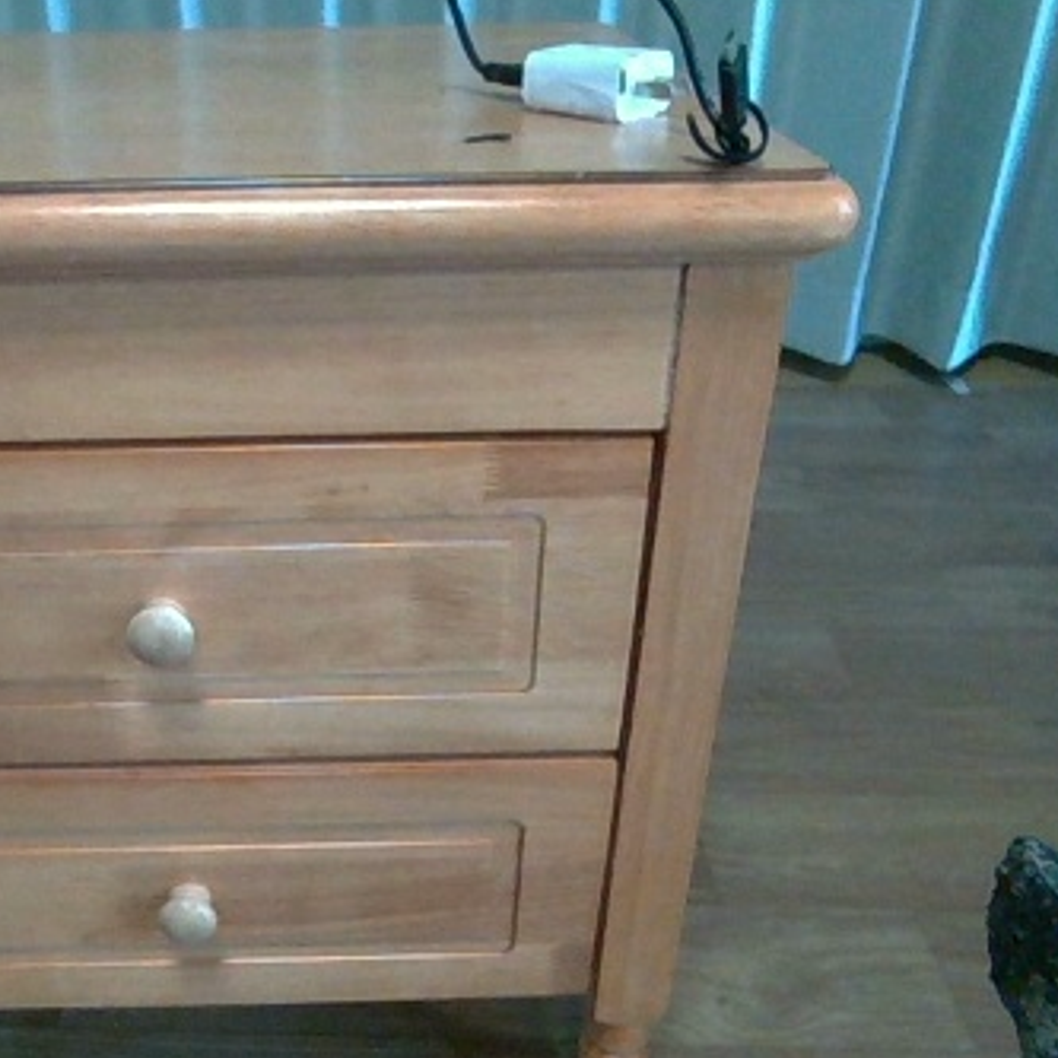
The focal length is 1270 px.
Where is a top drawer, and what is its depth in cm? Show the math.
Location: (382, 354)
Edges: (128, 282), (131, 438)
Apparent span = √((131 - 128)² + (438 - 282)²) = 156 px
Physical span ≈ 5.5 cm
Distance from the camera = focal length · physical span / apparent span = 1270 · 5.5 / 156 = 44.8 cm
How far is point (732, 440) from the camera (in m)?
0.452
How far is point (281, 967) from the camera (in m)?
0.597
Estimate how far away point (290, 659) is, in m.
0.503
